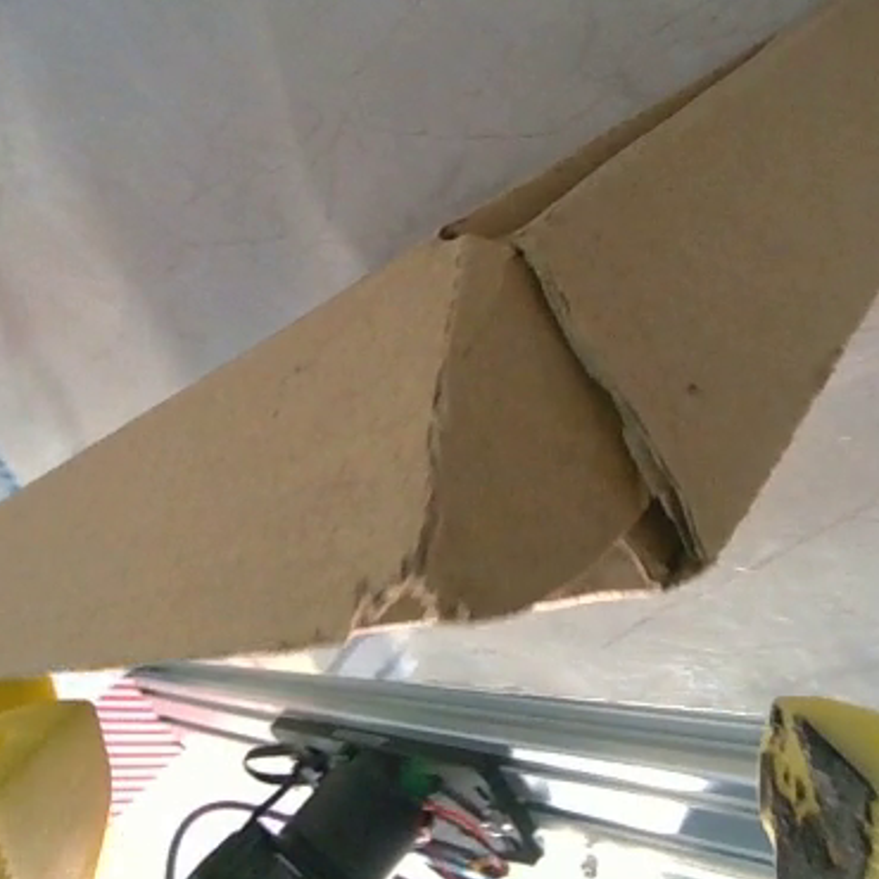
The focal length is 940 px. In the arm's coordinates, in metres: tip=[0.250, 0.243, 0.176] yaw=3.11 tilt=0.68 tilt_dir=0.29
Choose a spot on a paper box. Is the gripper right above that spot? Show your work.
Paper box: pixel (583, 374)
Going straight down, the gripper lands at: (567, 582)
Gap right in the picture ≈ -0.005 m
Gap up in the picture ≈ 0.025 m
Picture right, in the arm's axes = (cos(yaw), sin(yaw)) = (cos(3.11), sin(3.11)) = (-1.000, 0.032)
Picture up, in the arm's axes = (-sin(yaw), cos(yaw)) = (-0.032, -1.000)
Move = gap right × picture right + gap up × picture up = -0.005 × (-1.000, 0.032) + 0.025 × (-0.032, -1.000) = (0.004, -0.025) m
New position = tip + move = (0.250, 0.243) + (0.004, -0.025) = (0.254, 0.218) m
Distance to move = √(0.004² + (-0.025)²) = 0.025 m
Lined up (within 0.02 m)? 0.025 ≥ 0.02, so no
